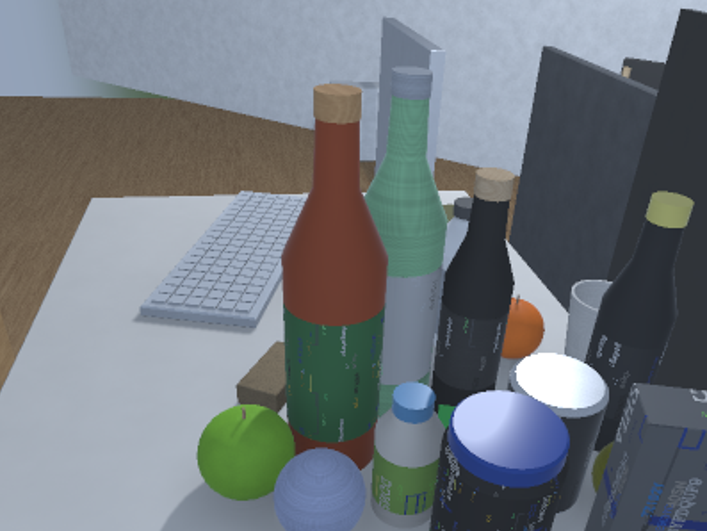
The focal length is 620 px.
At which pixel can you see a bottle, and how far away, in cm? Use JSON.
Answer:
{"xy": [408, 236], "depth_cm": 48.3}

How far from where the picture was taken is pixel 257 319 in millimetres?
697

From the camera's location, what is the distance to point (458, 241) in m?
0.621

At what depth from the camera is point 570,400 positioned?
1.410 feet

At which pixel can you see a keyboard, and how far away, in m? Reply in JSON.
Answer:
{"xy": [230, 264], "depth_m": 0.791}

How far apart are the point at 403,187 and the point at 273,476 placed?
0.779 feet

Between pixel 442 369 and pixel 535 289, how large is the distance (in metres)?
0.294

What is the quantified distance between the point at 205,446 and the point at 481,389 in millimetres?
241

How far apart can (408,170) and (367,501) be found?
261 mm

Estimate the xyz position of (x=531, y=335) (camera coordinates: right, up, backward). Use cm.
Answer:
(18.3, -7.2, -62.3)

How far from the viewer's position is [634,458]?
0.347m

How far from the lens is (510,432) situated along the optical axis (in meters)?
0.374

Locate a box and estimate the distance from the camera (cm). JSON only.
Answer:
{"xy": [684, 496], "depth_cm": 35.2}

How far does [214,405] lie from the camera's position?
0.583 meters

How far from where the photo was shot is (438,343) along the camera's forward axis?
0.551m

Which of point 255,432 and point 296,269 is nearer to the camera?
point 296,269

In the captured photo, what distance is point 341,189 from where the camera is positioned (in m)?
0.412

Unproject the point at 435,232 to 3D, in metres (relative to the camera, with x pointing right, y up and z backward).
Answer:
(0.065, 0.026, -0.491)

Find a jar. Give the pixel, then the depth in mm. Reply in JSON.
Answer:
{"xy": [495, 494], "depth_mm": 354}
